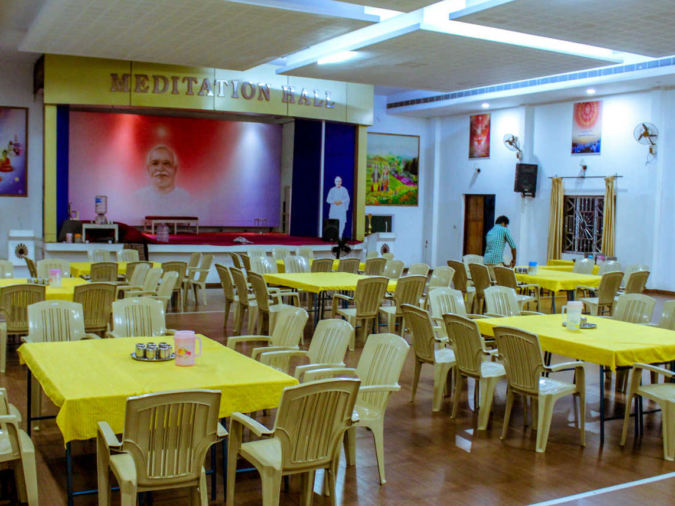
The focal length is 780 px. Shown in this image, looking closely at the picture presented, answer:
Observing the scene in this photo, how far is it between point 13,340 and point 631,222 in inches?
488

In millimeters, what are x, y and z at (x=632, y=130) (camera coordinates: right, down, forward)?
(6145, -2559, 16331)

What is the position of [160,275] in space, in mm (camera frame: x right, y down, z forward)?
(-2223, 282, 9760)

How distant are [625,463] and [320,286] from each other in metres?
4.69

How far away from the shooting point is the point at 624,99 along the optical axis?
16516mm

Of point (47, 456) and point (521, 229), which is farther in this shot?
point (521, 229)

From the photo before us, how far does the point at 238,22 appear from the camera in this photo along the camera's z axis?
10387 millimetres

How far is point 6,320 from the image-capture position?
25.0 feet

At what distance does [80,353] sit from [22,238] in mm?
11018

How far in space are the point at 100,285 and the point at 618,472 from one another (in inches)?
198

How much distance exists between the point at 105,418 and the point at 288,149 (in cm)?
1630

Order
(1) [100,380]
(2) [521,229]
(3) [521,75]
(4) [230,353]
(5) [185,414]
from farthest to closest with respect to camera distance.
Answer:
(2) [521,229]
(3) [521,75]
(4) [230,353]
(1) [100,380]
(5) [185,414]

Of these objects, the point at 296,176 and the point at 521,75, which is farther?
the point at 296,176

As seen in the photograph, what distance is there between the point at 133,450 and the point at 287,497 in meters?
1.38

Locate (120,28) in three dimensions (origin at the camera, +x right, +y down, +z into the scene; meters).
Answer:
(-3.02, -3.13, 10.91)

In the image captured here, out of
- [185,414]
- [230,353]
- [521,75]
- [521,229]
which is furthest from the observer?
[521,229]

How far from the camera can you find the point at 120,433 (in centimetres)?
414

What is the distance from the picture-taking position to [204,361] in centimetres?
490

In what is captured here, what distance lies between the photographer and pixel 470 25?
11.1 metres

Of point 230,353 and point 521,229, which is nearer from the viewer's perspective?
point 230,353

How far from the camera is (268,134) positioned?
2025 cm

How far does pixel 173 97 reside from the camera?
50.8 feet

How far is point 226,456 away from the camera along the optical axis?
5.10 meters
